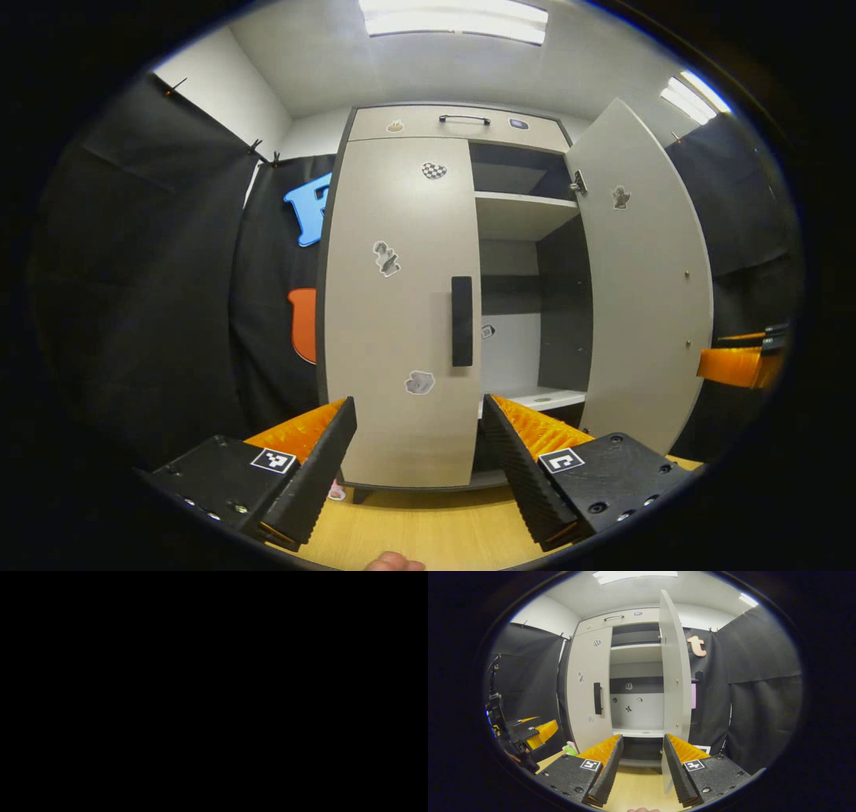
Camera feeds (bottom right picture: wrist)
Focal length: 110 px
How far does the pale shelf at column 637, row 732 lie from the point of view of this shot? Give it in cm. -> 52.5 centimeters.
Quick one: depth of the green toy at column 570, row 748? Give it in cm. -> 59.5 centimeters.
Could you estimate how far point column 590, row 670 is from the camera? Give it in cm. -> 45.0 centimeters.
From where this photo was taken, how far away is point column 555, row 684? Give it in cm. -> 88.7 centimeters.
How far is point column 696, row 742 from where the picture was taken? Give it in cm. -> 92.3 centimeters.
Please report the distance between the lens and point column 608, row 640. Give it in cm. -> 44.0 centimeters.
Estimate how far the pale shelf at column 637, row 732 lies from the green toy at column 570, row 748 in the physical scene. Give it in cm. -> 60.4 centimeters.
